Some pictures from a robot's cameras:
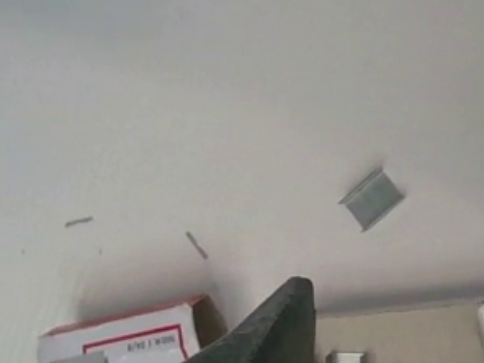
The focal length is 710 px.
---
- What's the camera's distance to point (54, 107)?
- 29.7 centimetres, roughly.
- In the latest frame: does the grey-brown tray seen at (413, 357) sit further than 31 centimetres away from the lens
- no
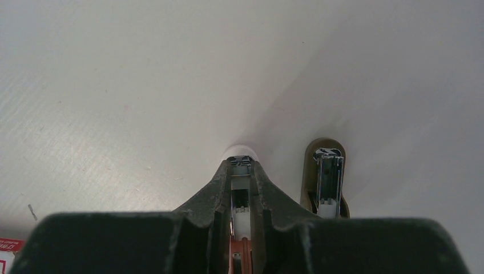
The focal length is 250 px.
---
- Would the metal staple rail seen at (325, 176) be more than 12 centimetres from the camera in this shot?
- yes
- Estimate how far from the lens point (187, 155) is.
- Roughly 17.4 centimetres from the viewpoint.
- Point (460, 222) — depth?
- That's 18.8 centimetres.
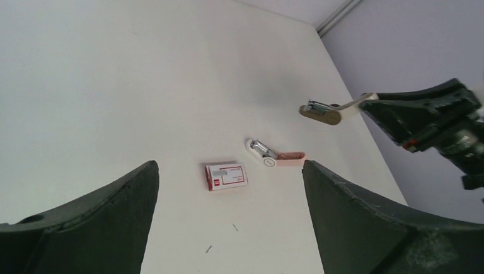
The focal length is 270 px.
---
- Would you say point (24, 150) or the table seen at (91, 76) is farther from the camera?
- The table seen at (91, 76) is further.
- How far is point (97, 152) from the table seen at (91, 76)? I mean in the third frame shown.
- Just about 12.1 centimetres.
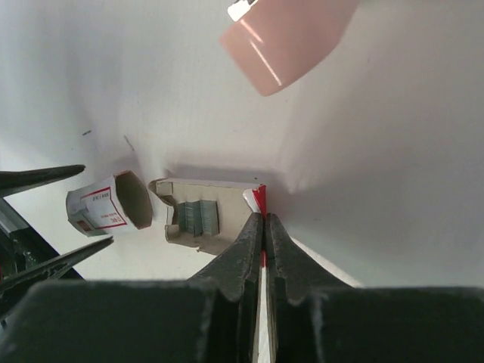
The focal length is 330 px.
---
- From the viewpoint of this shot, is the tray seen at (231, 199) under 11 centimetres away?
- no
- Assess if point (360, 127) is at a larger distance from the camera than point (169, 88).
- no
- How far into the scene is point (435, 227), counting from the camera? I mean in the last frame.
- Depth: 10.7 centimetres.
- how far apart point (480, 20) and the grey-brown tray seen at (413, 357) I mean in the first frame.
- Around 11.1 centimetres.
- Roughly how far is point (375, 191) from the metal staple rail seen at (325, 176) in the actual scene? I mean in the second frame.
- Just about 5.1 centimetres.
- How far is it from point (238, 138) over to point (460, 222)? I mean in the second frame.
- 18.4 centimetres
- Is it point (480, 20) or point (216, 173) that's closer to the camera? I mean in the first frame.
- Looks like point (480, 20).
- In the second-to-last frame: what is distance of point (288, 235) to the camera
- The depth is 47.0 centimetres.
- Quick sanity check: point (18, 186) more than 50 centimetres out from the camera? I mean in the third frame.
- no
